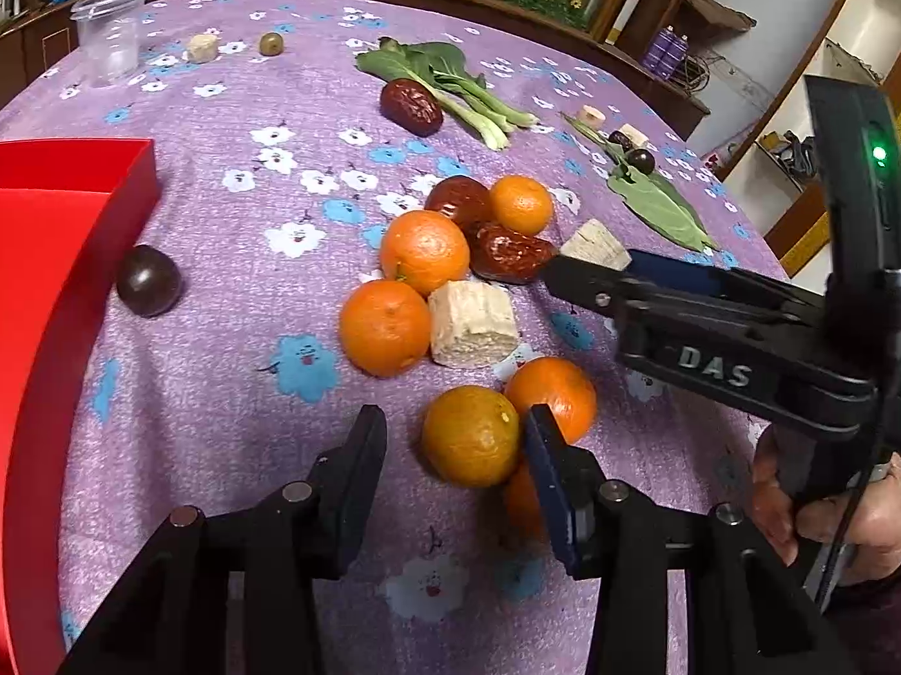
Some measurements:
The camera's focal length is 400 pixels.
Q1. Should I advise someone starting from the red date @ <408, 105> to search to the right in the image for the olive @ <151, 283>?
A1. no

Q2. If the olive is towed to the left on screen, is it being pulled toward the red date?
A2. no

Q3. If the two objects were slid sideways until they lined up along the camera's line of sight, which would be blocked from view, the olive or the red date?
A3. the red date

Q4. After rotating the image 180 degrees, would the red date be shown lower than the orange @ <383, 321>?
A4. yes

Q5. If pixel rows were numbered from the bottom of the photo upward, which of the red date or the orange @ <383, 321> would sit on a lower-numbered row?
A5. the orange

